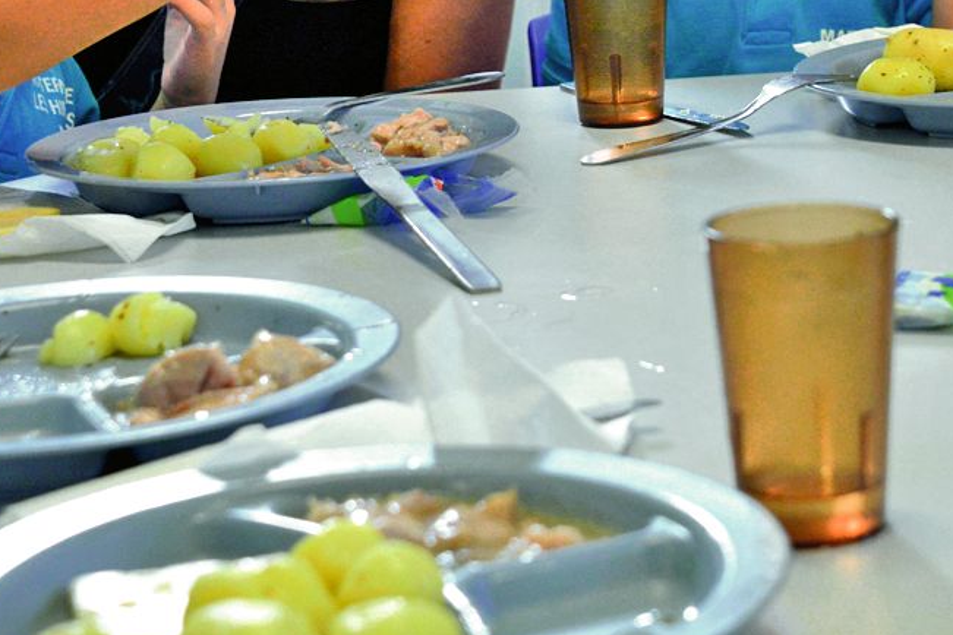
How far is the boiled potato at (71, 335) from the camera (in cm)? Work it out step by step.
Edges: (39, 350), (113, 350)
Physical size ~ 3.8 cm
Size in the image = 113 - 39 = 74 px
Focal length ~ 2060 px
Depth = focal length * physical size / size in the image = 2060 * 3.8 / 74 = 105.8 cm
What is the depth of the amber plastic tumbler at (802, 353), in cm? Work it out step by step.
Edges: (800, 202), (800, 546)
Physical size ~ 13.0 cm
Size in the image = 546 - 202 = 344 px
Depth = focal length * physical size / size in the image = 2060 * 13.0 / 344 = 77.8 cm
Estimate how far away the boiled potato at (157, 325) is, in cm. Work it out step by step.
Edges: (109, 324), (196, 324)
Physical size ~ 4.5 cm
Size in the image = 196 - 109 = 87 px
Depth = focal length * physical size / size in the image = 2060 * 4.5 / 87 = 106.6 cm
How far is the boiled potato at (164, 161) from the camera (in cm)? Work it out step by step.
Edges: (133, 163), (196, 169)
Physical size ~ 4.2 cm
Size in the image = sqrt((196 - 133)**2 + (169 - 163)**2) = 63 px
Depth = focal length * physical size / size in the image = 2060 * 4.2 / 63 = 137.3 cm
